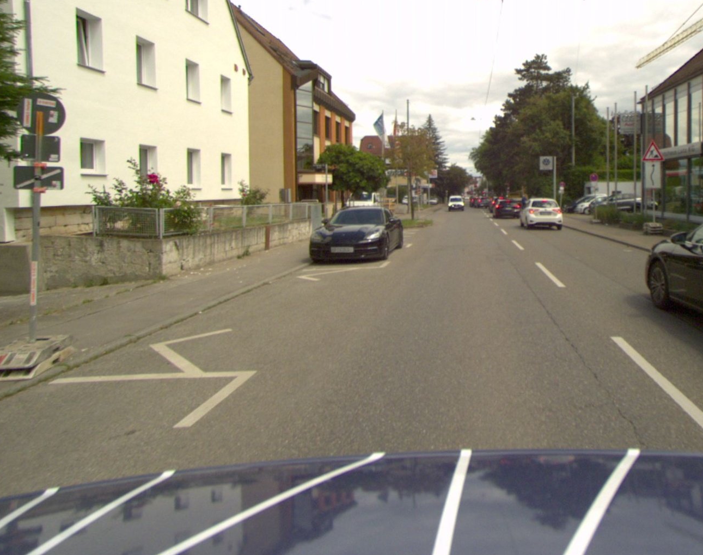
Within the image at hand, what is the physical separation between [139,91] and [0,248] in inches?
202

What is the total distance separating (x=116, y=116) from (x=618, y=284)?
12.2 metres

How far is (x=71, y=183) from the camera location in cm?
1227

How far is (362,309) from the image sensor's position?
7940 millimetres

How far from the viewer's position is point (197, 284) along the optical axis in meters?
11.1

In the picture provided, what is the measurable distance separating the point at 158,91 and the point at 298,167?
37.6ft

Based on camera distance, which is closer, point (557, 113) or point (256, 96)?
point (256, 96)

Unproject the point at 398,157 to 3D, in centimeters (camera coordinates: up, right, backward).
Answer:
(737, 307, -3006)

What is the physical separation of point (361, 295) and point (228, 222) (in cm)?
816

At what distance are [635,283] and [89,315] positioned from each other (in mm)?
8580

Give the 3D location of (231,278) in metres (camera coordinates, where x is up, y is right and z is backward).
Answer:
(0.06, -2.41, -11.74)

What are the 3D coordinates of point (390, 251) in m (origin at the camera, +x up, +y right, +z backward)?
(0.73, 1.16, -13.67)

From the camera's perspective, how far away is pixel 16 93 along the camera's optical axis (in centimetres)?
617

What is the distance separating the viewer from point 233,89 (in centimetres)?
1871

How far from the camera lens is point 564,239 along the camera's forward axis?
1507 centimetres

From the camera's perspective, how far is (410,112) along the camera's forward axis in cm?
4638

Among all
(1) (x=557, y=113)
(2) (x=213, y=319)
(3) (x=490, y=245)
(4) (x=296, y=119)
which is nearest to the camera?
(2) (x=213, y=319)

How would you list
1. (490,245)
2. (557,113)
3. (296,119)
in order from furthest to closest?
(557,113)
(296,119)
(490,245)

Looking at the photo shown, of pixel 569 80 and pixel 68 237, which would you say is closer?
pixel 68 237

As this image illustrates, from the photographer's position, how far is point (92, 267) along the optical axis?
11.2 m

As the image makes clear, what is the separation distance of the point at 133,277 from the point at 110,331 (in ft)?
11.4

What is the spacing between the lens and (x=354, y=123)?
37212mm

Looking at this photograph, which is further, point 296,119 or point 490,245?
point 296,119
